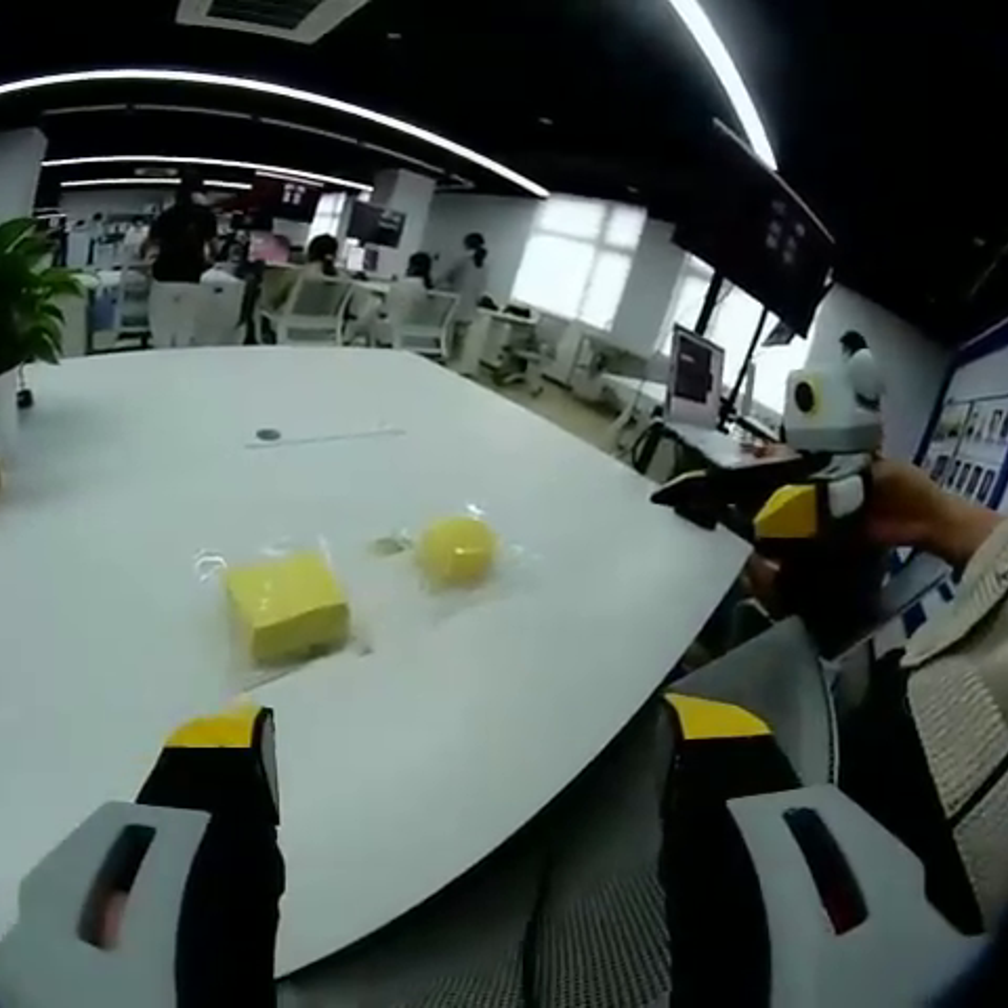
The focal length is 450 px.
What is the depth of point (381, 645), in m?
0.352
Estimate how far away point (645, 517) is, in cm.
72.8
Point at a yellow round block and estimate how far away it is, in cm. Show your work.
Location: (458, 551)
Edges: (414, 555), (496, 547)
Apparent span = √((496 − 414)² + (555 − 547)²) = 82 px
Real span ≈ 8.5 cm
Depth = focal length × real span / apparent span = 450 × 8.5 / 82 = 46.6 cm
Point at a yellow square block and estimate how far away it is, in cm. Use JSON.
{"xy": [286, 607], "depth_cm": 30.6}
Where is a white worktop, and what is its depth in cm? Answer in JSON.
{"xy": [101, 526], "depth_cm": 34.8}
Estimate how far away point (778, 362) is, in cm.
359.9
